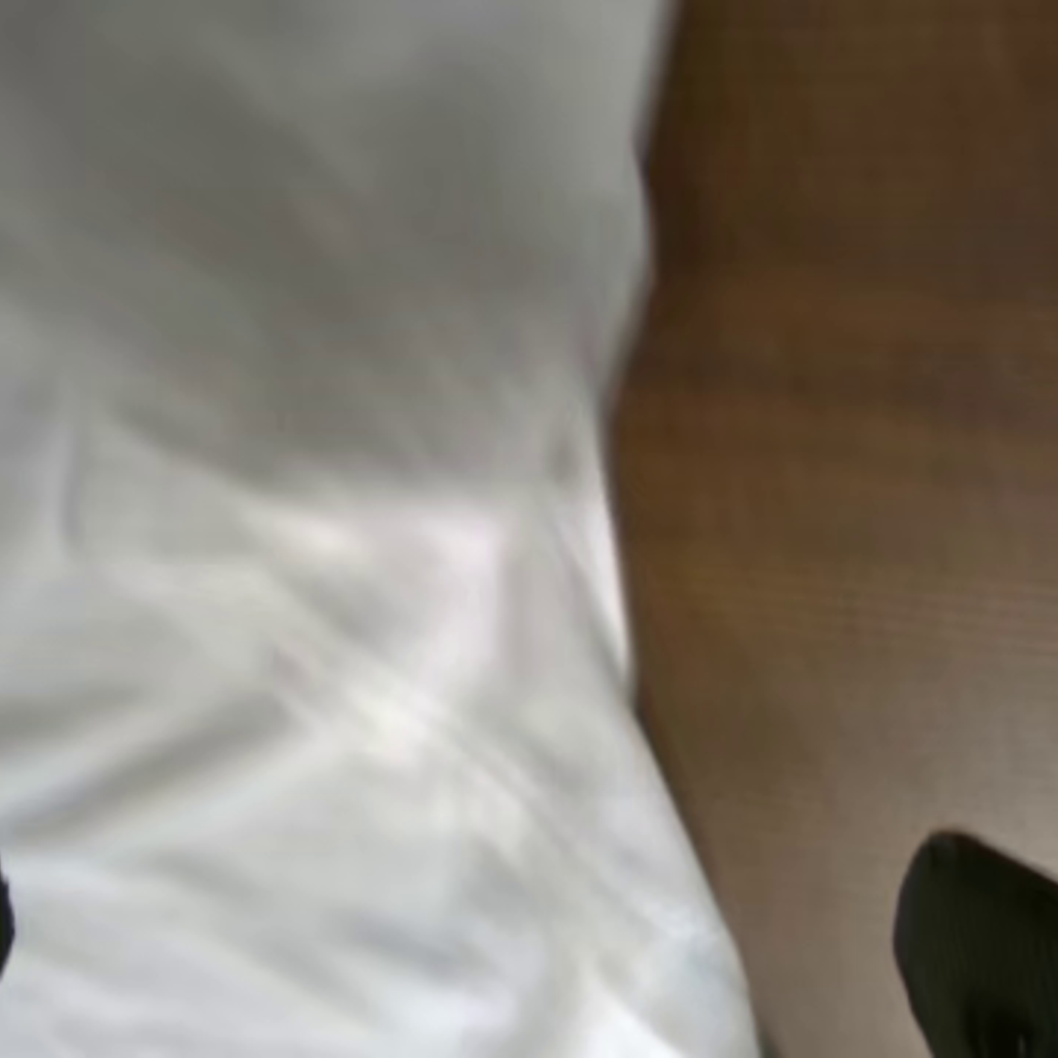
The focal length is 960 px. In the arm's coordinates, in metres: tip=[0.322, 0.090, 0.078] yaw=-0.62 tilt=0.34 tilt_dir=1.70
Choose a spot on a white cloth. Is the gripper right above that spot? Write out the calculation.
White cloth: pixel (80, 310)
Going straight down, the gripper lands at: (565, 631)
Error right in the image ~ -0.099 m
Error up in the image ~ 0.060 m
Image right, in the arm's axes = (cos(yaw), sin(yaw)) = (cos(-0.62), sin(-0.62)) = (0.814, -0.581)
Image up, in the arm's axes = (-sin(yaw), cos(yaw)) = (0.581, 0.814)
Move = error right * image right + error up * image up = -0.099 * (0.814, -0.581) + 0.060 * (0.581, 0.814) = (-0.046, 0.106) m
Target = tip + move = (0.322, 0.090) + (-0.046, 0.106) = (0.276, 0.196) m
Distance to move = sqrt((-0.046)**2 + 0.106**2) = 0.116 m
Lined up (within 0.02 m)? 0.116 >= 0.02, so no
